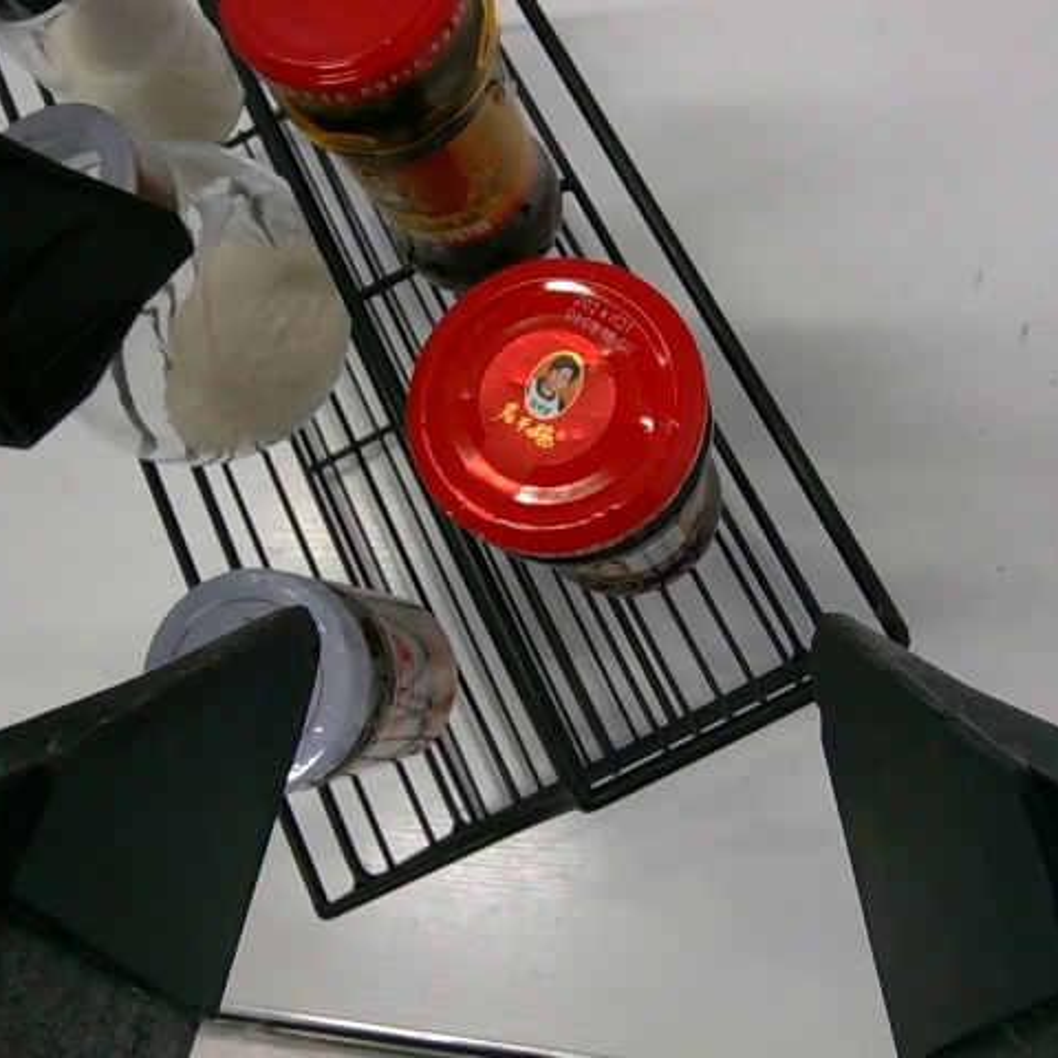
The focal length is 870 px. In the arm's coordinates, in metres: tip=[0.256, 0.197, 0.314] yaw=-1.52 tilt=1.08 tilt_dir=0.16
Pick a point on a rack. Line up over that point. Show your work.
Rack: pixel (596, 695)
Spot straight below the gripper: (702, 672)
Offset right in the picture ≈ -0.054 m
Offset up in the picture ≈ -0.011 m
Picture right, in the arm's axes = (cos(yaw), sin(yaw)) = (cos(-1.52), sin(-1.52)) = (0.051, -0.999)
Picture up, in the arm's axes = (-sin(yaw), cos(yaw)) = (0.999, 0.051)
Move = offset right * picture right + offset up * picture up = -0.054 * (0.051, -0.999) + (-0.011) * (0.999, 0.051) = (-0.014, 0.053) m
Goal = tip + move = (0.256, 0.197) + (-0.014, 0.053) = (0.242, 0.250) m
Length of the move = sqrt((-0.014)^2 + 0.053^2) = 0.055 m
Lined up to begin with (within 0.02 m)? 0.055 >= 0.02, so no
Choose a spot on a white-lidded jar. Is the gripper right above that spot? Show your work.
White-lidded jar: pixel (384, 684)
Spot straight below the gripper: (702, 672)
Offset right in the picture ≈ -0.072 m
Offset up in the picture ≈ -0.008 m
Picture right, in the arm's axes = (cos(yaw), sin(yaw)) = (cos(-1.52), sin(-1.52)) = (0.051, -0.999)
Picture up, in the arm's axes = (-sin(yaw), cos(yaw)) = (0.999, 0.051)
Move = offset right * picture right + offset up * picture up = -0.072 * (0.051, -0.999) + (-0.008) * (0.999, 0.051) = (-0.012, 0.072) m
Goal = tip + move = (0.256, 0.197) + (-0.012, 0.072) = (0.244, 0.269) m
Length of the move = sqrt((-0.012)^2 + 0.072^2) = 0.073 m
Lined up (within 0.02 m)? 0.073 >= 0.02, so no
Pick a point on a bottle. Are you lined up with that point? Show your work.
Bottle: pixel (144, 60)
Spot straight below the gripper: (702, 672)
Offset right in the picture ≈ -0.182 m
Offset up in the picture ≈ 0.216 m
Picture right, in the arm's axes = (cos(yaw), sin(yaw)) = (cos(-1.52), sin(-1.52)) = (0.051, -0.999)
Picture up, in the arm's axes = (-sin(yaw), cos(yaw)) = (0.999, 0.051)
Move = offset right * picture right + offset up * picture up = -0.182 * (0.051, -0.999) + 0.216 * (0.999, 0.051) = (0.207, 0.193) m
Goal = tip + move = (0.256, 0.197) + (0.207, 0.193) = (0.463, 0.390) m
Length of the move = sqrt(0.207^2 + 0.193^2) = 0.283 m
Lined up (within 0.02 m)? 0.283 >= 0.02, so no
